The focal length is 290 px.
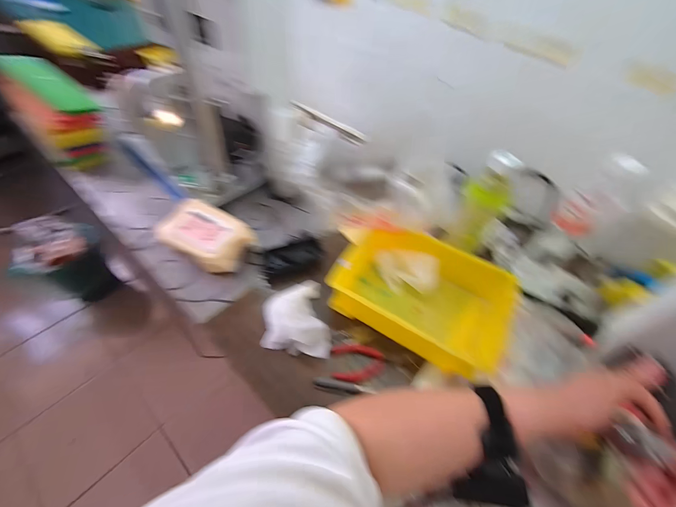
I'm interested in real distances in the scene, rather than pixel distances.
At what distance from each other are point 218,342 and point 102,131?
0.575 metres

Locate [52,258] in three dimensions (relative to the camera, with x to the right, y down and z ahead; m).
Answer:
(-0.924, 0.018, 0.948)

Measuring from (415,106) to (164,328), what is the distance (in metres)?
1.136

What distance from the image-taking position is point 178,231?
1.613 ft

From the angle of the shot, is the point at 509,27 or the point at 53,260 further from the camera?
the point at 53,260

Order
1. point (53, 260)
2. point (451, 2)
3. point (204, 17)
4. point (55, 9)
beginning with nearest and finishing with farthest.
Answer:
point (204, 17) → point (451, 2) → point (53, 260) → point (55, 9)

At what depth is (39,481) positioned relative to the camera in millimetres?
810

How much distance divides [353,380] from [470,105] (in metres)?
0.595

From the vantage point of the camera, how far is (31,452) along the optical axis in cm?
85.8

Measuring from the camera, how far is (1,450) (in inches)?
34.22

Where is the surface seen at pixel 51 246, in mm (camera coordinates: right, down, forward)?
(-915, -21, 935)

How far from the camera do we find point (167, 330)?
111.0 centimetres

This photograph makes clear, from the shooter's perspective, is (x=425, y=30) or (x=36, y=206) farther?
(x=36, y=206)

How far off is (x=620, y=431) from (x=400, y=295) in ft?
0.958

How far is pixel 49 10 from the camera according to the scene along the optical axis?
113.2cm

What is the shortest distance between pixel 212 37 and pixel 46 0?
1368 mm

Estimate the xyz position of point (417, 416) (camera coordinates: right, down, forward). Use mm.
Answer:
(105, 216, 388)

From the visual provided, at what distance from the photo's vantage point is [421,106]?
0.684 meters

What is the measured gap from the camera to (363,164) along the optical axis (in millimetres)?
789

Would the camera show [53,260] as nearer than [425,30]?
No

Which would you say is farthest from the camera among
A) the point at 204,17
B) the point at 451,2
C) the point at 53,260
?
the point at 53,260

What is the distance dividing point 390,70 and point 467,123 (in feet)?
0.733

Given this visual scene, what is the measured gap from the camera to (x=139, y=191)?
0.632 meters
